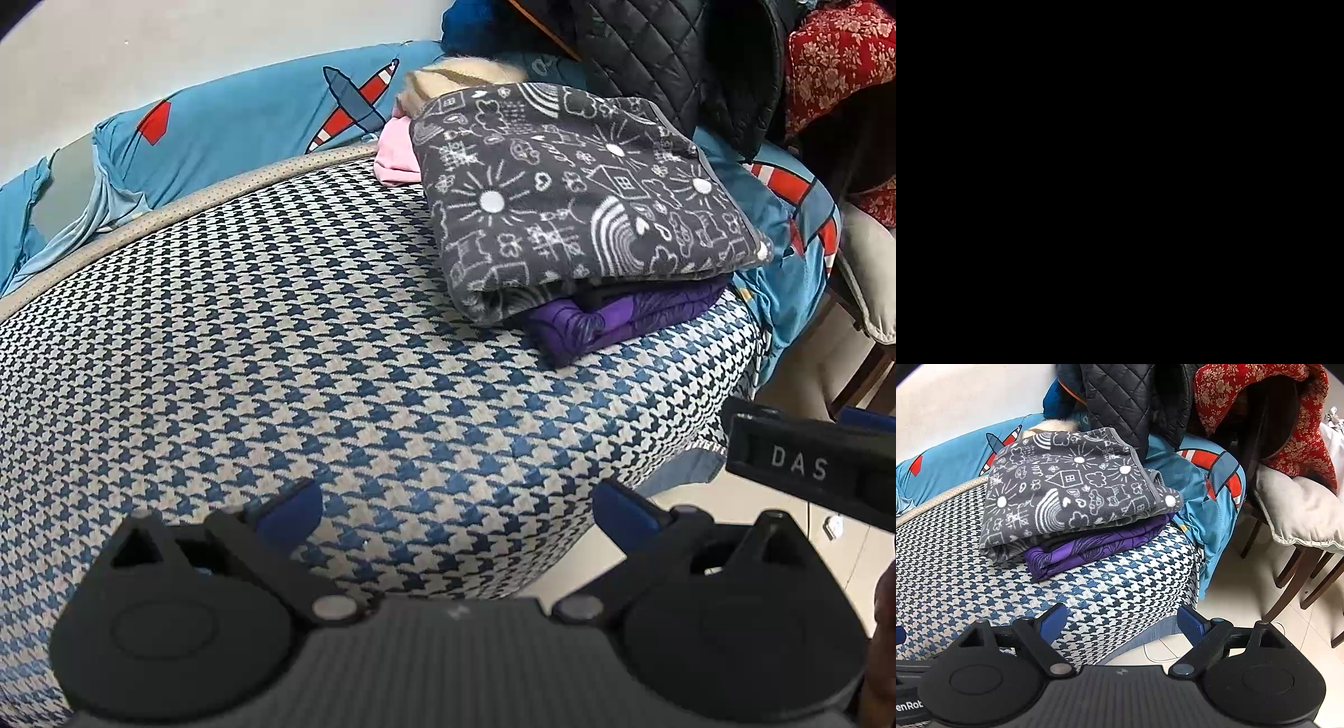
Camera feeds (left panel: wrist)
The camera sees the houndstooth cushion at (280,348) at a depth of 30.3 cm.
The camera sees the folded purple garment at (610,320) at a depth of 26.7 cm.
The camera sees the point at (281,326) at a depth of 31.7 cm.
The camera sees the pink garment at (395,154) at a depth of 46.4 cm.
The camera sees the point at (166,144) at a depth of 39.1 cm.
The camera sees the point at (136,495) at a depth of 22.0 cm.
